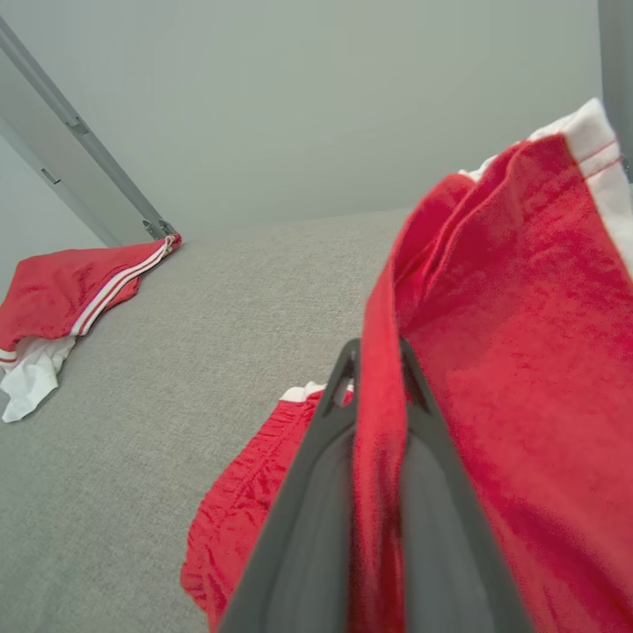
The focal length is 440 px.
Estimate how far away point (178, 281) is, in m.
0.471
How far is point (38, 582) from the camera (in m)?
0.264
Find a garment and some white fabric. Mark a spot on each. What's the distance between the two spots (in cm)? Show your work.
Garment: pixel (73, 282), depth ≈ 48.3 cm
White fabric: pixel (30, 381), depth ≈ 40.8 cm
Offset across the image ≈ 9.9 cm
Depth offset = 48.3 − 40.8 = 7.5 cm
Straight-line distance = √(offset across the image² + depth offset²) = √(9.9² + 7.5²) = 12.4 cm
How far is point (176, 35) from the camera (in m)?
0.662
